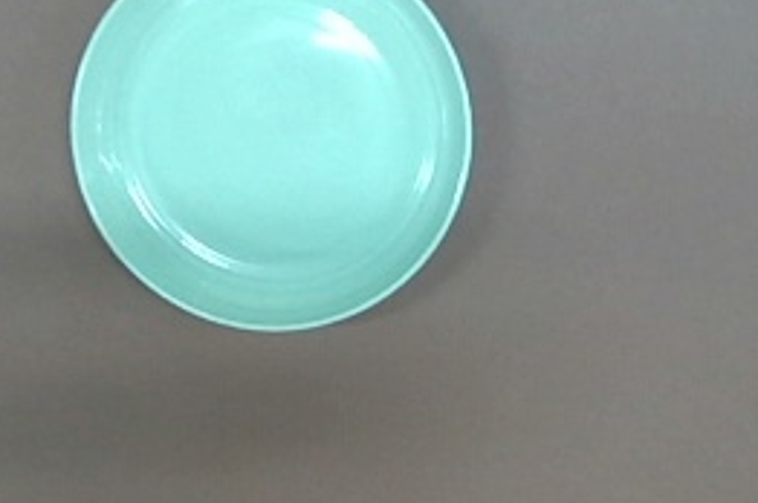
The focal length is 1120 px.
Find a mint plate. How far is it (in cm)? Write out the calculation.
Location: (273, 134)
Edge pixels: (70, 131), (473, 131)
Apparent span = 473 - 70 = 403 px
Physical span: about 19.9 cm
Depth = focal length * physical span / apparent span = 1120 * 19.9 / 403 = 55.3 cm
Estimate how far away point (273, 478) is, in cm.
61.0
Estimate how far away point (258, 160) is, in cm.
57.6
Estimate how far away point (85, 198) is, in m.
0.586
